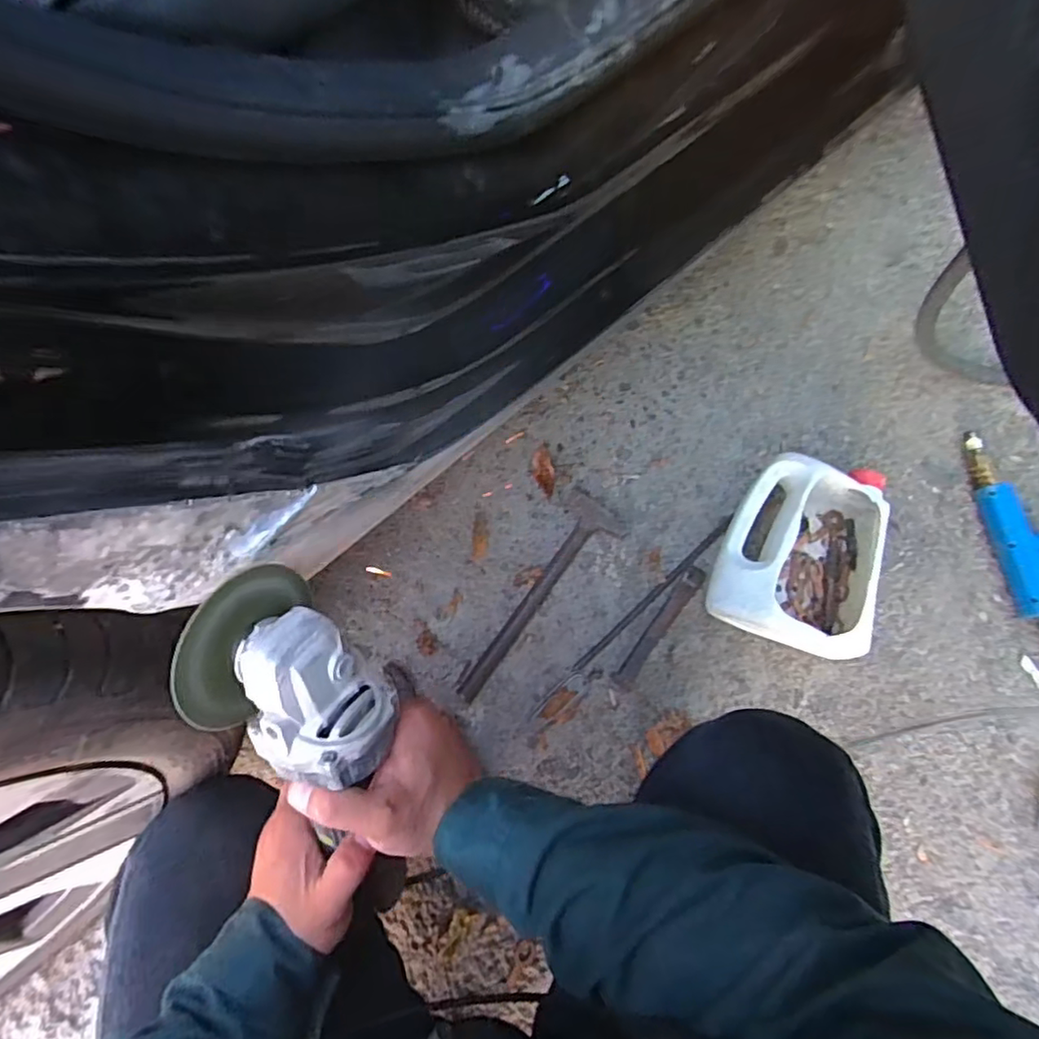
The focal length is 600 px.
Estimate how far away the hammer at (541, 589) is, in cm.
74.3
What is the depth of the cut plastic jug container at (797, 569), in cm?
73.4
